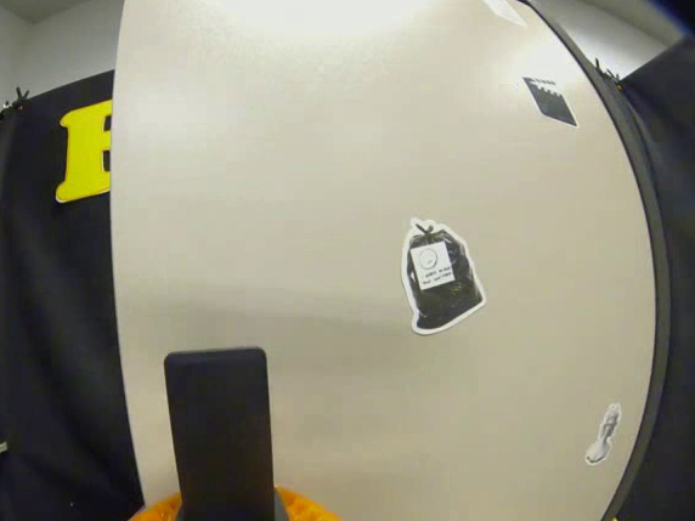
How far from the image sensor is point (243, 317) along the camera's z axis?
0.134 meters

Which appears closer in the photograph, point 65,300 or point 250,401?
point 250,401

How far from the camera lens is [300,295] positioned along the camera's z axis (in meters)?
0.141

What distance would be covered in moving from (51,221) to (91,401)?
0.434 metres

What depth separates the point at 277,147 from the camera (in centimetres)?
14.6

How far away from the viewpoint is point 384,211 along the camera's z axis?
0.152 m

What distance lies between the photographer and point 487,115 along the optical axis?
0.557 ft

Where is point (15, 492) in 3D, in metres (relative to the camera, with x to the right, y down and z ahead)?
(-0.706, 0.585, 0.472)

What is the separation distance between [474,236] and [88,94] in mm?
870

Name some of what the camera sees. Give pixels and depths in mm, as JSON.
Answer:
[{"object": "door", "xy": [323, 210], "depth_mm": 147}, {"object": "handle", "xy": [218, 441], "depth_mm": 99}]

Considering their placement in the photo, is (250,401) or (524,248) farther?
(524,248)

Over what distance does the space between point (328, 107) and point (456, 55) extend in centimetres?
8.6

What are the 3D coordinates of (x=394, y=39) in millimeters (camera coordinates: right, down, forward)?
(33, -125, 166)

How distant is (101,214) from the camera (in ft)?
2.088

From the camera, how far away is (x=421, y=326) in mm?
151

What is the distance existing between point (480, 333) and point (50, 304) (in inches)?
29.96

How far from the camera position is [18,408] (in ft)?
1.739

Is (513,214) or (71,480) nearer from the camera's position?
(513,214)
